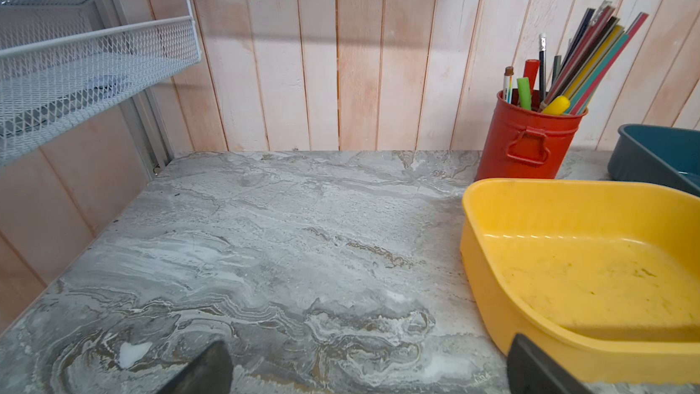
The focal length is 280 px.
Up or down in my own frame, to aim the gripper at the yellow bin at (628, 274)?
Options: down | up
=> down
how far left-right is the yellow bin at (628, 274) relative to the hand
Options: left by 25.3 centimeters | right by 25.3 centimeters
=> right by 25.3 centimeters
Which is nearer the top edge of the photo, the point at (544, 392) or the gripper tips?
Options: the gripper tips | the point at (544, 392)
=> the gripper tips
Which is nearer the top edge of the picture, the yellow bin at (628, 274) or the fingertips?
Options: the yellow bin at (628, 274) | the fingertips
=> the yellow bin at (628, 274)
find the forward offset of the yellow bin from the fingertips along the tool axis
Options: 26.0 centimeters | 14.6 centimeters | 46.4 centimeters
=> 14.6 centimeters
